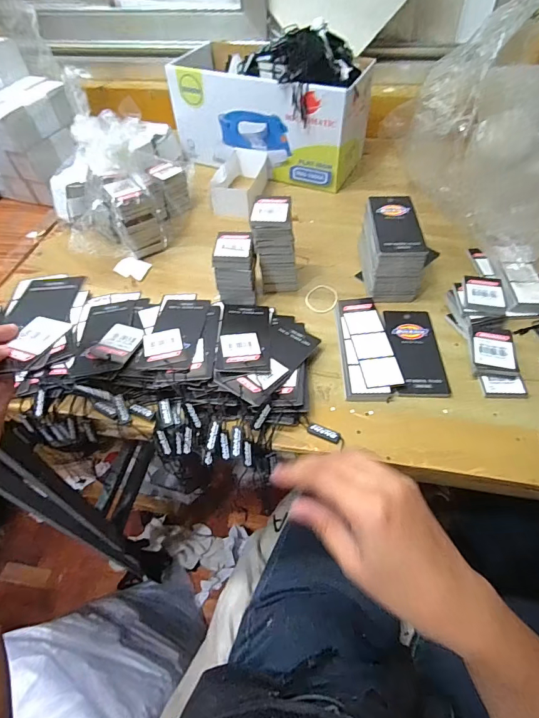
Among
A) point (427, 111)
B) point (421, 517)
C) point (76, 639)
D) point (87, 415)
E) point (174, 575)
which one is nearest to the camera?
point (421, 517)

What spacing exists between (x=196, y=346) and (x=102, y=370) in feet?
0.293

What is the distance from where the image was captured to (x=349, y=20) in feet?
2.055

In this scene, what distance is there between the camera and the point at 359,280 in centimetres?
47.7

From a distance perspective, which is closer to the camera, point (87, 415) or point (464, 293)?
point (87, 415)

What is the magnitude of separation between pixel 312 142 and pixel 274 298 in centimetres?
25.5

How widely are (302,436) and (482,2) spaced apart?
27.56 inches

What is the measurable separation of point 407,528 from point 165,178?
1.702 ft

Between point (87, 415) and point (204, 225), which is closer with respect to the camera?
point (87, 415)

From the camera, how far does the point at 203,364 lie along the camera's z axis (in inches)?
14.30

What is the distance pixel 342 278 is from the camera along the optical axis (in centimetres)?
47.8

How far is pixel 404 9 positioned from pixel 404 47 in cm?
4.9

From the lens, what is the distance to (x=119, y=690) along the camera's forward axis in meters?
0.639

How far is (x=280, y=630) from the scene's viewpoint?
413 millimetres

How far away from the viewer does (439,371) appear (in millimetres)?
385

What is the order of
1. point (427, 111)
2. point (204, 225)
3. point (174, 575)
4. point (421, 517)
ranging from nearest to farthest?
point (421, 517)
point (427, 111)
point (204, 225)
point (174, 575)

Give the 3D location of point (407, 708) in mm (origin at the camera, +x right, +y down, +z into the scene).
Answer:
(111, 282, 321)

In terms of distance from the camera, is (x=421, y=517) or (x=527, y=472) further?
(x=527, y=472)

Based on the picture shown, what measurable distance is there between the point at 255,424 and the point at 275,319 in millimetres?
129

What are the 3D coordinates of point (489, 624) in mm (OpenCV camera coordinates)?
(114, 138, 207)

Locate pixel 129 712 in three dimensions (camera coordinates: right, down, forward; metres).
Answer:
(-0.209, 0.531, 0.598)

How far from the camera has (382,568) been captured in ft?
0.691

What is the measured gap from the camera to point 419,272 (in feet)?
1.375
